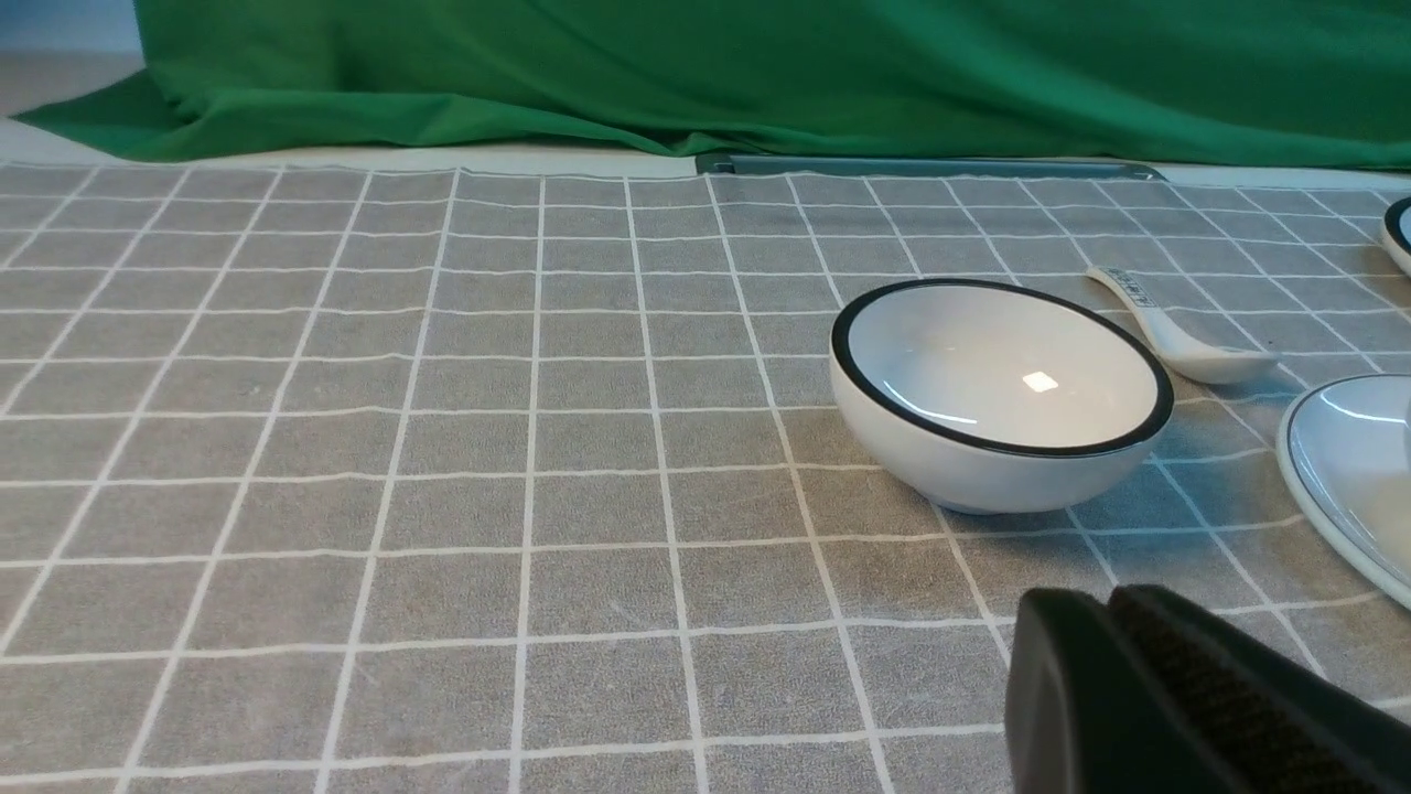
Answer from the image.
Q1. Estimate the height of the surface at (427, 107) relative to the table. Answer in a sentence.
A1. Its height is 2.3 centimetres.

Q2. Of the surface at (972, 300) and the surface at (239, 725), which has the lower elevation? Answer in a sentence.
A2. The surface at (239, 725) is lower.

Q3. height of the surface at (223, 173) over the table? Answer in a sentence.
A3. Its height is 0.0 centimetres.

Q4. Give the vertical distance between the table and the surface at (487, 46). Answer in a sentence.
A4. Its height is 5.4 centimetres.

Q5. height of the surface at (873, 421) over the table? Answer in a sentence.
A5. It's 4.5 centimetres up.

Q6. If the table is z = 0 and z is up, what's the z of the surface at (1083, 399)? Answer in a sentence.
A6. It's 3.5 centimetres up.

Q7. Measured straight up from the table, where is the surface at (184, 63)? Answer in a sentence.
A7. It's 3.7 centimetres up.

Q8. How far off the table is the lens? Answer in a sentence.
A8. The camera is at 23.0 centimetres.

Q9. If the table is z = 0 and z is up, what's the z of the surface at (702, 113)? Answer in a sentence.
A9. It's 2.1 centimetres up.

